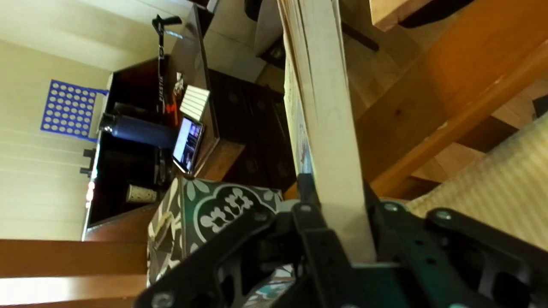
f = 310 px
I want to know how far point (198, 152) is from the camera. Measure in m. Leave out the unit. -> 1.116
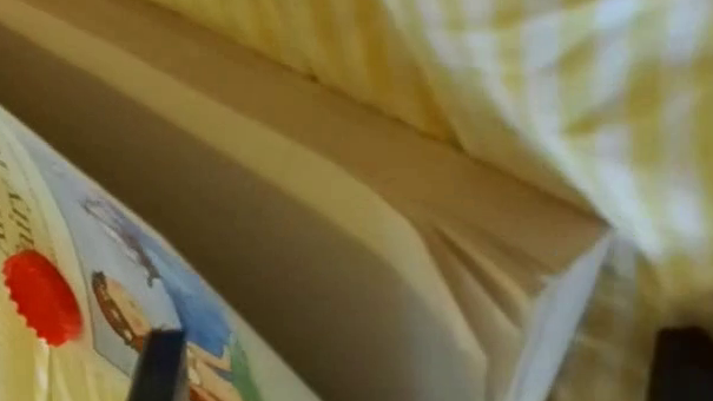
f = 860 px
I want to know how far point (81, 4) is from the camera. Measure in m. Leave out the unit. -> 0.186
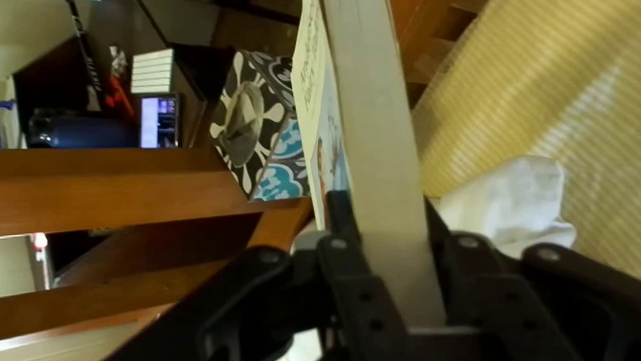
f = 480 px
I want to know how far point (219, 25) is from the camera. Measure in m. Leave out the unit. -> 2.289
